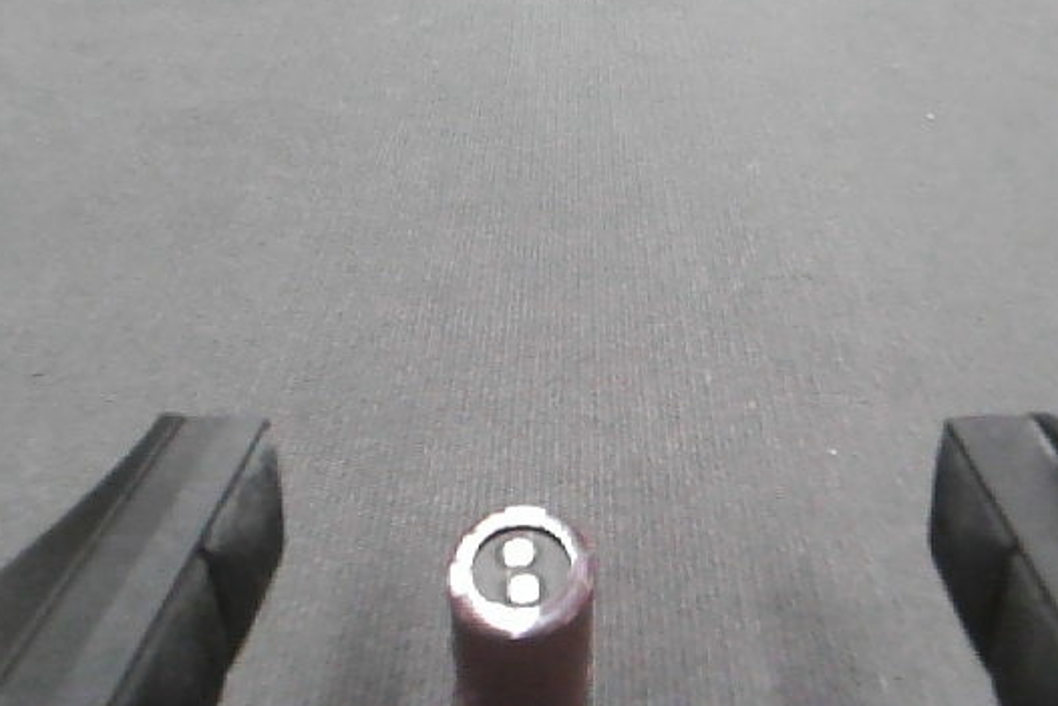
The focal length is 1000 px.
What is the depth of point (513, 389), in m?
0.300
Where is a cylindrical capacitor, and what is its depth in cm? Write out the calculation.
Position in the image: (521, 572)
Endpoints: (453, 617), (590, 617)
Apparent span = 590 - 453 = 137 px
Physical span ≈ 2.0 cm
Distance = focal length * physical span / apparent span = 1000 * 2.0 / 137 = 14.6 cm
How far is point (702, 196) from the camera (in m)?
0.395
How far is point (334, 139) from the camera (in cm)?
41.1
